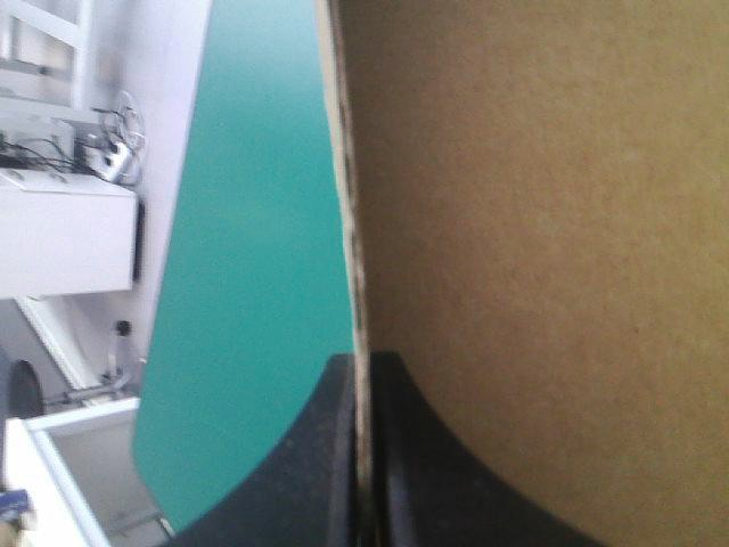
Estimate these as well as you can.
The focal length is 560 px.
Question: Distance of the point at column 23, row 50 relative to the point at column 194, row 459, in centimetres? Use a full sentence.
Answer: The point at column 194, row 459 and the point at column 23, row 50 are 284.8 centimetres apart.

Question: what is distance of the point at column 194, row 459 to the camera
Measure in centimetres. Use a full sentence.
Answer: From where the picture was taken, the point at column 194, row 459 is about 51.0 centimetres away.

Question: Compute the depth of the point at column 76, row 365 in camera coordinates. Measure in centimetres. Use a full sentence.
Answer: The point at column 76, row 365 is at a depth of 270.5 centimetres.

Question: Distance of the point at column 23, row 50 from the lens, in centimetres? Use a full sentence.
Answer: In this image, the depth of the point at column 23, row 50 is roughly 269.5 centimetres.

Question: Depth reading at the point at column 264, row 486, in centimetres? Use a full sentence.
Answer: Measured from the camera, the point at column 264, row 486 is 7.1 centimetres away.

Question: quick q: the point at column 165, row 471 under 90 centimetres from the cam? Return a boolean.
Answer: true

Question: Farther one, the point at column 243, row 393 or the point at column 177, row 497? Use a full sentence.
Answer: Measured from the camera, the farther of the point at column 243, row 393 and the point at column 177, row 497 is the point at column 177, row 497.

